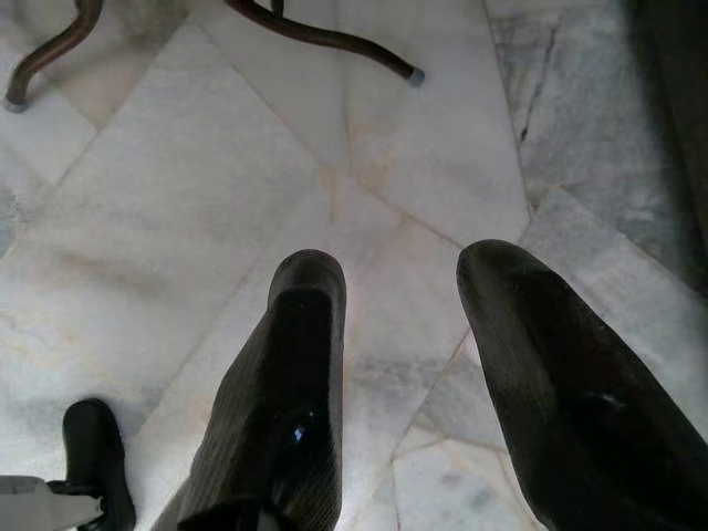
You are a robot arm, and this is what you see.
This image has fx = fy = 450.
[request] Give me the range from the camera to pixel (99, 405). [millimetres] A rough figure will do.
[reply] Roughly 611 mm.
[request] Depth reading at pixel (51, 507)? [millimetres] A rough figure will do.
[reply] Roughly 494 mm.
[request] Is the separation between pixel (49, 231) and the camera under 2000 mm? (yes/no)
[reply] Yes.
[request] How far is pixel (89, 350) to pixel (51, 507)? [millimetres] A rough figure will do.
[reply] Roughly 207 mm.
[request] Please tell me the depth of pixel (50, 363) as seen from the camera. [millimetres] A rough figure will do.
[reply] Roughly 630 mm.
